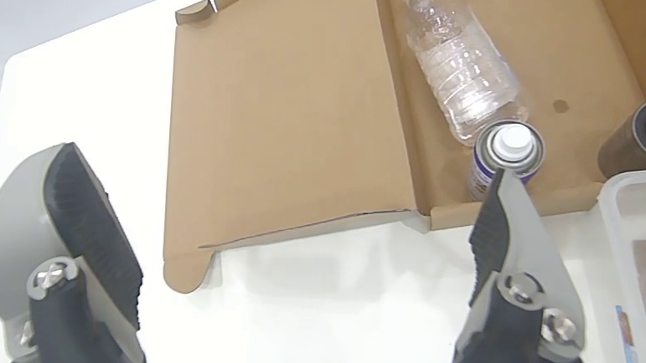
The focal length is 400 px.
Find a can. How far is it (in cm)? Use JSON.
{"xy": [509, 145], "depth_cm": 26.0}
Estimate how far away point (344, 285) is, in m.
0.365
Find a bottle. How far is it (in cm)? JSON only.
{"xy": [472, 80], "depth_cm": 33.7}
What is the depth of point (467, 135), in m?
0.342
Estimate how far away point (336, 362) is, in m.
0.344
